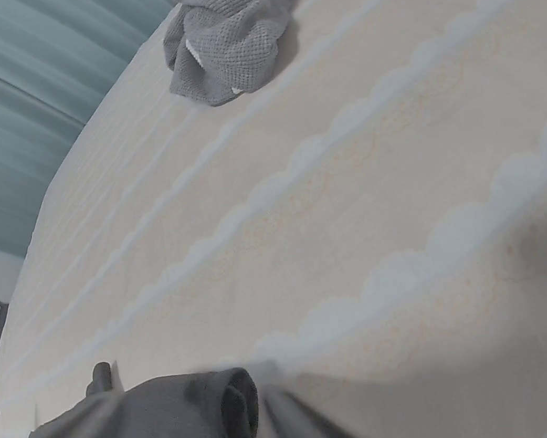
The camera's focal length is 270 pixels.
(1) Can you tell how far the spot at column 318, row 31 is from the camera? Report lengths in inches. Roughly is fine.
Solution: 8
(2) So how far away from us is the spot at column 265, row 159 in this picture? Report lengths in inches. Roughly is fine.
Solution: 6
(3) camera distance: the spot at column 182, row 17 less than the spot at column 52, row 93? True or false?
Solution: true
